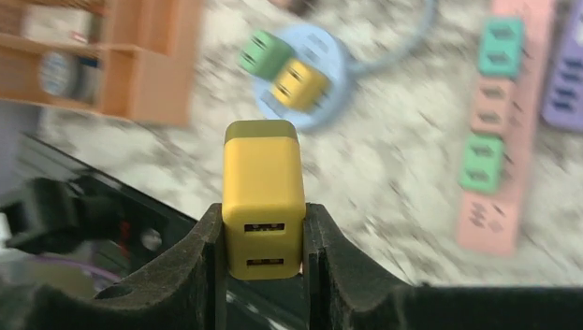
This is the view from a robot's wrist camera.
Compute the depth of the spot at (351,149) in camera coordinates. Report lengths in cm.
about 41.7 centimeters

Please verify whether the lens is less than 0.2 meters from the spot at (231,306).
no

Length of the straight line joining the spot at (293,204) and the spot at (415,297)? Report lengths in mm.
about 84 millimeters

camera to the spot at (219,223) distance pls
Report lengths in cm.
about 12.0 centimeters

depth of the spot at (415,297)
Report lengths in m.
about 0.038 meters

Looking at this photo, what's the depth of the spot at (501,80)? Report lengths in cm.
about 28.4 centimeters

